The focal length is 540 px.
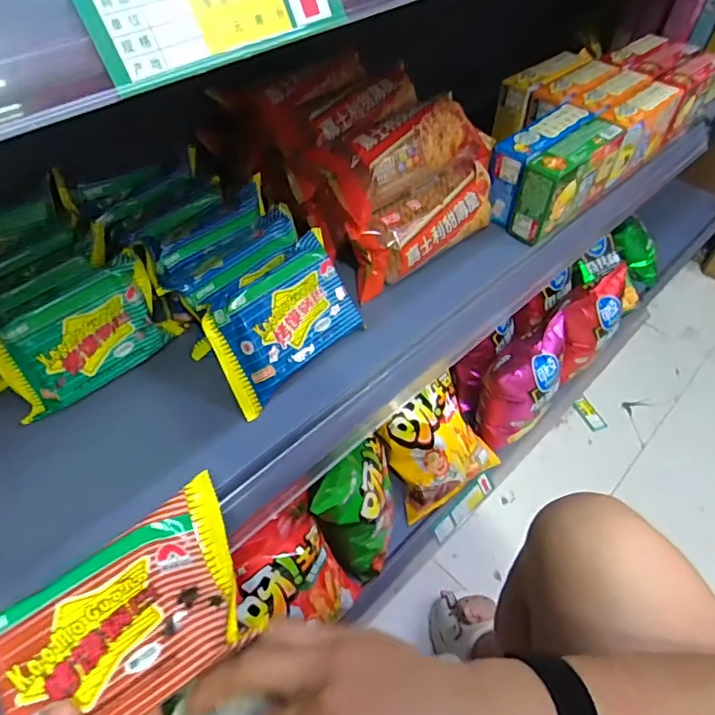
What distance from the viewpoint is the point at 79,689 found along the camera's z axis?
0.264 metres

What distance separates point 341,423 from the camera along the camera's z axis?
49.5 cm

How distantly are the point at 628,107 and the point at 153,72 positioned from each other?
616 millimetres

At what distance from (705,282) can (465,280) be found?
0.921 meters

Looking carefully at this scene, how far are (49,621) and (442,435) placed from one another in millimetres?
524

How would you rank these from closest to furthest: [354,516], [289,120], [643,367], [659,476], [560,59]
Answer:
[289,120] < [354,516] < [560,59] < [659,476] < [643,367]

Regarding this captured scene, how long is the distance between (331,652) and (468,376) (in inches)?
24.66

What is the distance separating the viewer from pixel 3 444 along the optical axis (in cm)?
46.6

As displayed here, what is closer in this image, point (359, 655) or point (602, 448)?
point (359, 655)

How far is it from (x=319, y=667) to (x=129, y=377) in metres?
0.338

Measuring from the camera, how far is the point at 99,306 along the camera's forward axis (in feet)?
1.461

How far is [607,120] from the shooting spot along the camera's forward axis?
60.2 cm

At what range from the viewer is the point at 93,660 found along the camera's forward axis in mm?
270

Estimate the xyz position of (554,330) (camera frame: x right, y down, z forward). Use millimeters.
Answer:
(278, -39, 752)

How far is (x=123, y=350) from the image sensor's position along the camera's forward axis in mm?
466

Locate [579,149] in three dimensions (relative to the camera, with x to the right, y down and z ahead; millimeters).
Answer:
(233, -219, 561)

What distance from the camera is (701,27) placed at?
2.518 ft

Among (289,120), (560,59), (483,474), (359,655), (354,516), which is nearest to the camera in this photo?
(359,655)

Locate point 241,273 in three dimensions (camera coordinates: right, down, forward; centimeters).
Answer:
(-10.3, -7.5, 47.7)

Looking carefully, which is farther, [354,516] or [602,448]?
[602,448]

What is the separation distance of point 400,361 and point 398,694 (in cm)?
31.7

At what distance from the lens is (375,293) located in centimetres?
54.4
